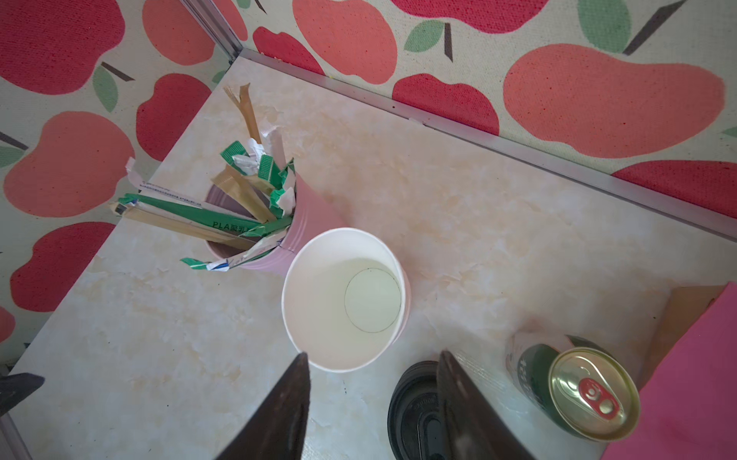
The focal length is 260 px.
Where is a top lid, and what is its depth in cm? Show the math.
Pixel: (595, 393)
Endpoints: (566, 422), (622, 366)
Apparent size = sqrt((622 - 566)**2 + (422 - 366)**2) = 79 px
Physical size ~ 5.3 cm
Depth = focal length * physical size / apparent size = 260 * 5.3 / 79 = 17.4 cm
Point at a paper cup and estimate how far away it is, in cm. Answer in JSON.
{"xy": [316, 217], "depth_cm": 26.5}
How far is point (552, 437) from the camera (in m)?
0.267
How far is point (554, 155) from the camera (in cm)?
36.7
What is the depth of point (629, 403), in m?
0.175
